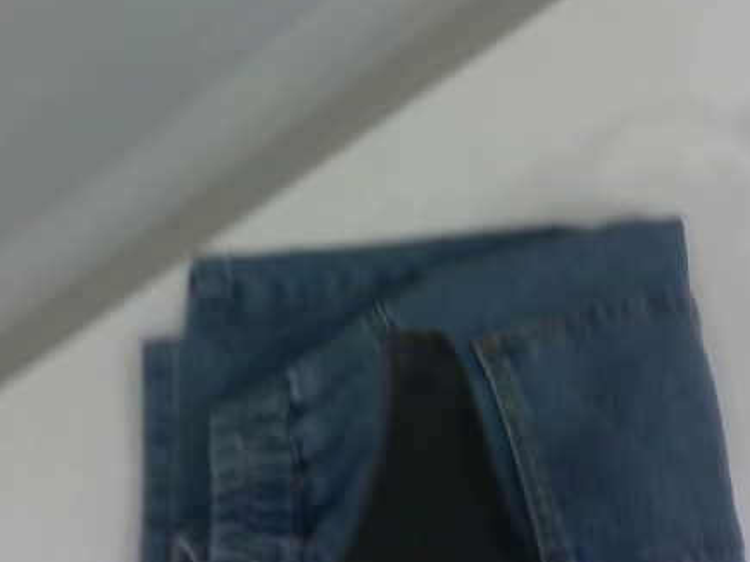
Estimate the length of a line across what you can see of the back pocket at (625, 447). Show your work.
Physical size ≈ 9.5 cm
Edge pixels: (521, 472), (719, 426)
Size in the image = √((719 - 521)² + (472 - 426)²) = 203 px
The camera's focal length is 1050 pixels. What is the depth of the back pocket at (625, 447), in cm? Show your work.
Depth = focal length · physical size / size in the image = 1050 · 9.5 / 203 = 49.1 cm
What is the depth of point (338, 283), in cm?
55.7
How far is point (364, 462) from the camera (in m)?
0.518
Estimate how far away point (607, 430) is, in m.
0.496
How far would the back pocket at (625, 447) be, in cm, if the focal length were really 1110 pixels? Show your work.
Depth = focal length · physical size / size in the image = 1110 · 9.5 / 203 = 51.9 cm
